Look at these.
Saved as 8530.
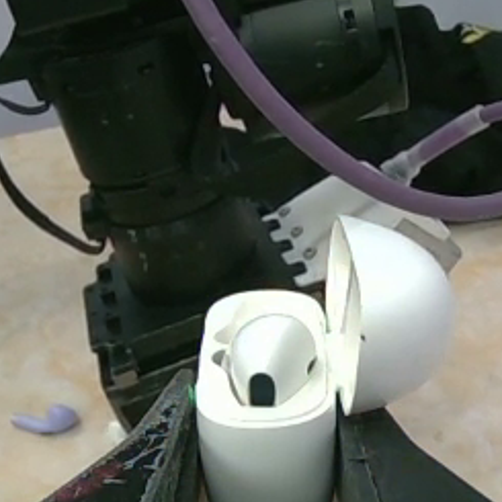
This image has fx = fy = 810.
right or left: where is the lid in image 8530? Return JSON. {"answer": "right"}
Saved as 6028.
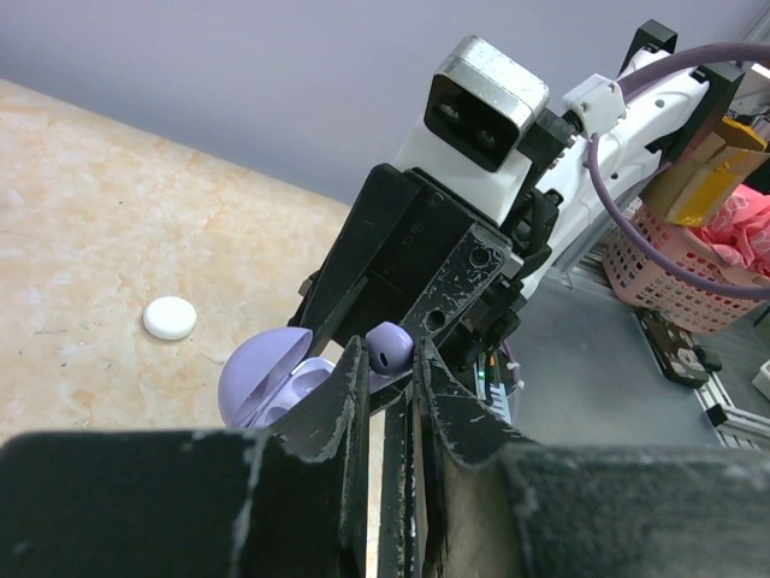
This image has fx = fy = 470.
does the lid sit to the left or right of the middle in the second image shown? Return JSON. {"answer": "left"}
